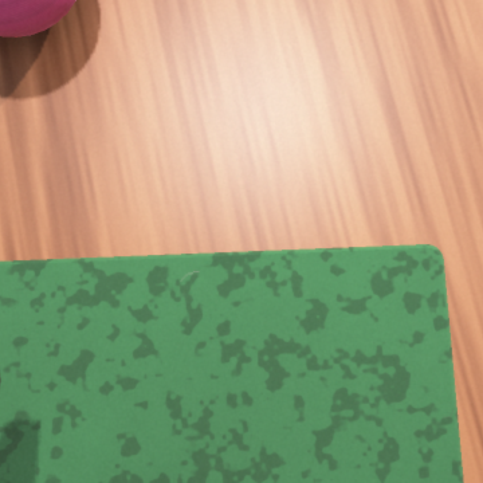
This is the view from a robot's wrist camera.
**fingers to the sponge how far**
I'd put it at 1.2 in.

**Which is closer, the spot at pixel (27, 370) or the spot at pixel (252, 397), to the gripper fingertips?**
I'd say the spot at pixel (252, 397).

